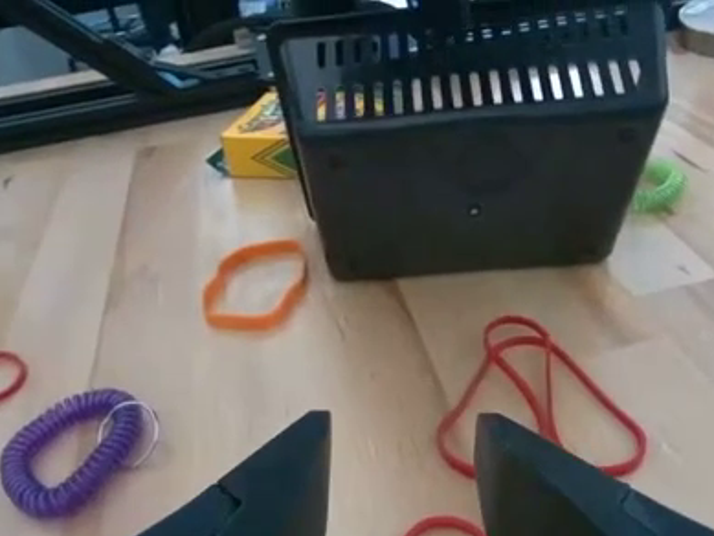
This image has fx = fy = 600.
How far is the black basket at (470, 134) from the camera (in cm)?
21.8
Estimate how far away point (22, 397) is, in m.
0.246
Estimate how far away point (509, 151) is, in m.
0.223
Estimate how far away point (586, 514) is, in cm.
6.8
